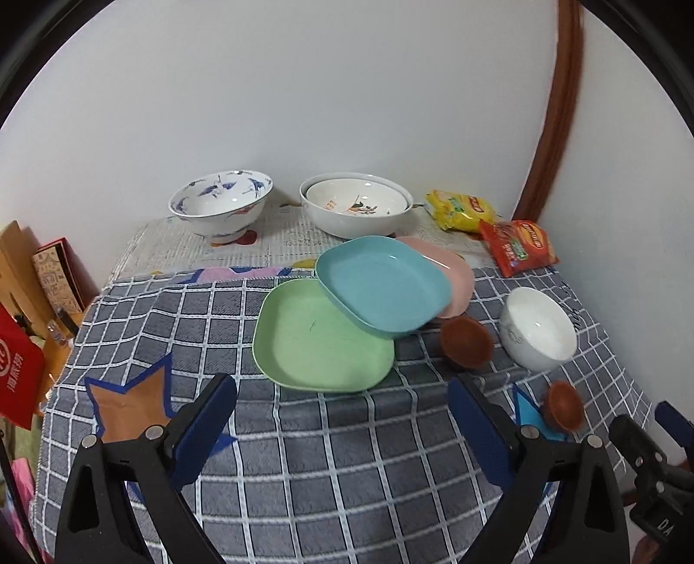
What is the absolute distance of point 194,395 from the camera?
226 millimetres

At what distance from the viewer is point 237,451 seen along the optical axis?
0.19 meters

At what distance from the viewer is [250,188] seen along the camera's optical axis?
445 mm

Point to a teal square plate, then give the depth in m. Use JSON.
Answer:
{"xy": [382, 286], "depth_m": 0.319}

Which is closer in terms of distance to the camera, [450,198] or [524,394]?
[524,394]

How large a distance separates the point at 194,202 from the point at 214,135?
0.446 ft

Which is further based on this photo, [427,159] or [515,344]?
[427,159]

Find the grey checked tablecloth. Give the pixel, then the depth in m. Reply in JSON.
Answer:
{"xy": [347, 477], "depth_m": 0.195}

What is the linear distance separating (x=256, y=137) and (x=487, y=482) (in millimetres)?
617

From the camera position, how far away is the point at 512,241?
406 millimetres

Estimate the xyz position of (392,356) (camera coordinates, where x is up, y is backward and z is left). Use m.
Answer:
(-0.054, -0.256, -0.049)

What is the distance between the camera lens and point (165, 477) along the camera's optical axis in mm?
44

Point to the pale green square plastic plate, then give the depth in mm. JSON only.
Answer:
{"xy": [317, 343], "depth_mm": 292}

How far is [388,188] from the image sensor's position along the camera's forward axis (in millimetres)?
477

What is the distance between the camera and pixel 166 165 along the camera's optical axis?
15.59 inches

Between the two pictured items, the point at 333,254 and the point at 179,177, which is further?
the point at 179,177

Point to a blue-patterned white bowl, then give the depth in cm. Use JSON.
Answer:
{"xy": [221, 204], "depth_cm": 45.1}

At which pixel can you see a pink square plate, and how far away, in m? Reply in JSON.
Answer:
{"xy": [456, 273], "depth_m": 0.372}

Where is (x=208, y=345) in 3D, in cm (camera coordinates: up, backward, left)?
(-4.9, -27.5, 15.3)

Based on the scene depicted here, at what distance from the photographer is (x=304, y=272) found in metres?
0.36

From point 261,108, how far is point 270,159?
10.7 centimetres

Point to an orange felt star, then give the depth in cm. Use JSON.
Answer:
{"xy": [130, 404], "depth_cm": 18.9}

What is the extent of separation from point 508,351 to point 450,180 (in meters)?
0.44
